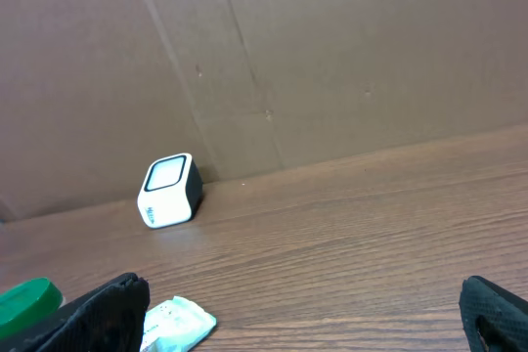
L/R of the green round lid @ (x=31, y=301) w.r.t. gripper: Left.
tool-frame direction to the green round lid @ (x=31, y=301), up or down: Down.
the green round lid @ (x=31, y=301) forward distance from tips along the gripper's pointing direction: 15.7cm.
